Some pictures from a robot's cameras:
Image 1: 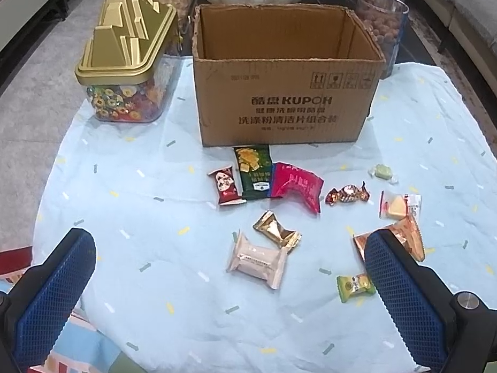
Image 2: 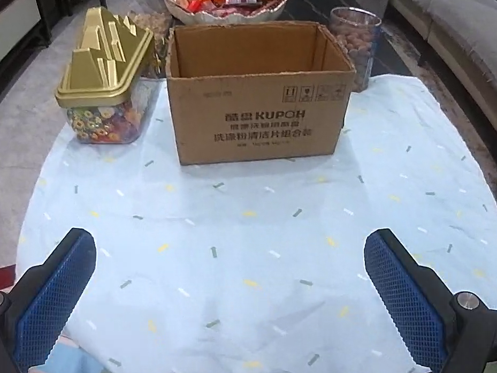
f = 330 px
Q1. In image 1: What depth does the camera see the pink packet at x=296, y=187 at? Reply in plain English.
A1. The pink packet at x=296, y=187 lies at roughly 0.395 metres from the camera.

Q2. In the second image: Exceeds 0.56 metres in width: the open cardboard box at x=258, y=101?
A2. no

